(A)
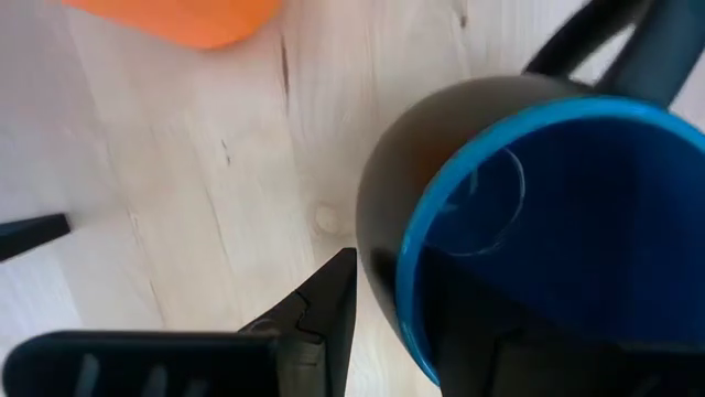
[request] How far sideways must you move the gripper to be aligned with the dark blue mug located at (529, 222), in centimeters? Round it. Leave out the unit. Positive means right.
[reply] +7
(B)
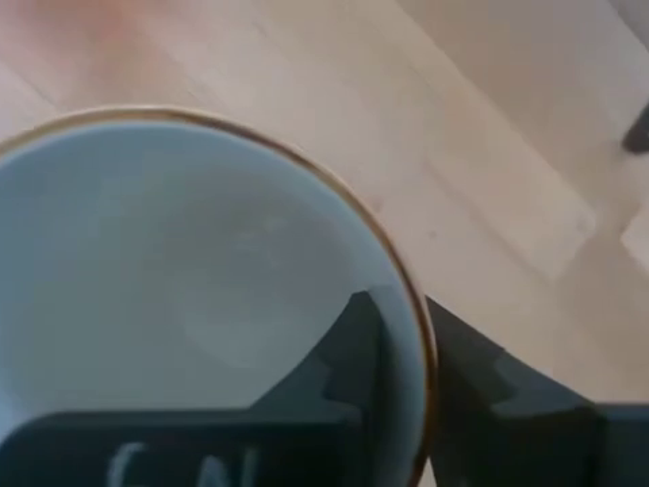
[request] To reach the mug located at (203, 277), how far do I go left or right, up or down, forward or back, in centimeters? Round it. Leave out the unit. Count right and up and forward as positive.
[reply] -5, +0, +1
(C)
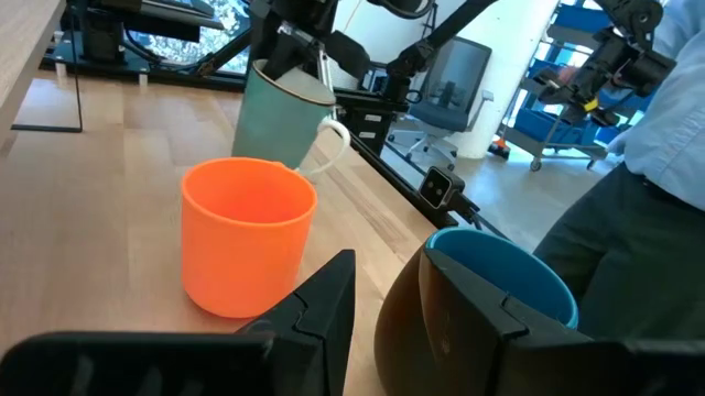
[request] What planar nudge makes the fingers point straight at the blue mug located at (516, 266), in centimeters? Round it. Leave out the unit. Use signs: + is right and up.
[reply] +9, -6
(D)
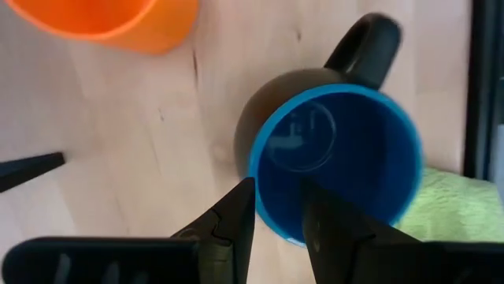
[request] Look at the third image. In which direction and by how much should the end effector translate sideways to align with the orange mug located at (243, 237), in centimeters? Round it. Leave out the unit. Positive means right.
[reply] -8
